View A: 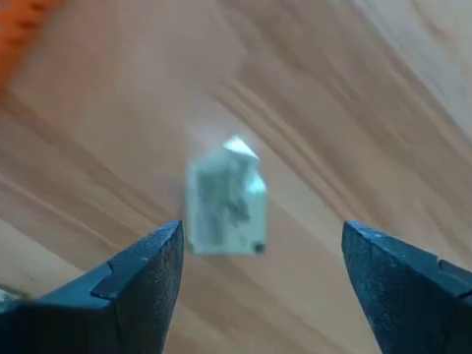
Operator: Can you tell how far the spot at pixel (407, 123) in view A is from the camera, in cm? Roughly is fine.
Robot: The z-distance from the camera to the spot at pixel (407, 123) in view A is 13 cm.
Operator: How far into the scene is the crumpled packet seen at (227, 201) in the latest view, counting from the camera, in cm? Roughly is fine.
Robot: The camera is separated from the crumpled packet seen at (227, 201) in the latest view by 14 cm.
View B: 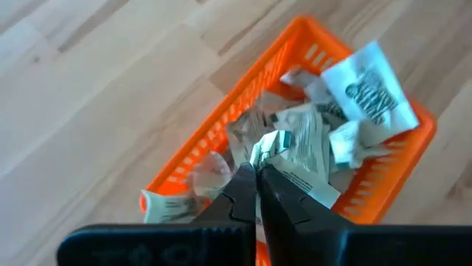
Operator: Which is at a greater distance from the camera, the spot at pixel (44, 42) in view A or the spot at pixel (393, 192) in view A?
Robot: Between the spot at pixel (44, 42) in view A and the spot at pixel (393, 192) in view A, the object deeper in the scene is the spot at pixel (393, 192) in view A.
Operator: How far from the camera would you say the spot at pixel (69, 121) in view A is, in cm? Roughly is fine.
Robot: The distance between the lens and the spot at pixel (69, 121) in view A is 13 cm.
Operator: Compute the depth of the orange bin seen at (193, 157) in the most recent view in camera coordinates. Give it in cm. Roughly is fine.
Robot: The range from the camera to the orange bin seen at (193, 157) in the most recent view is 15 cm.
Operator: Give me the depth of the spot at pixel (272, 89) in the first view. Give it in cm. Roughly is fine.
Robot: Relative to the camera, the spot at pixel (272, 89) in the first view sits at a depth of 13 cm.
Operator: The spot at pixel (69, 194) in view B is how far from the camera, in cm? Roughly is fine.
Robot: Looking through the camera, the spot at pixel (69, 194) in view B is about 18 cm away.
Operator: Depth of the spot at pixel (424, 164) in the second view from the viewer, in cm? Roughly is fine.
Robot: From where the picture was taken, the spot at pixel (424, 164) in the second view is about 21 cm away.
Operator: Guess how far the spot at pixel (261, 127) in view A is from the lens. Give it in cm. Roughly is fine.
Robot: The spot at pixel (261, 127) in view A sits 13 cm from the camera.
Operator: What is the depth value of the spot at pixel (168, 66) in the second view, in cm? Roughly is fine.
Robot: Relative to the camera, the spot at pixel (168, 66) in the second view sits at a depth of 20 cm.
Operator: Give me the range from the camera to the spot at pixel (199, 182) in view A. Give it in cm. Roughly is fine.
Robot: In camera coordinates, the spot at pixel (199, 182) in view A has a depth of 14 cm.
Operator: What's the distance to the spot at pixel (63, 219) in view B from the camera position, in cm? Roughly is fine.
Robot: Seen from the camera, the spot at pixel (63, 219) in view B lies at a depth of 17 cm.
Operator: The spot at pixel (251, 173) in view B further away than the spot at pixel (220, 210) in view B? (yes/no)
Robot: Yes
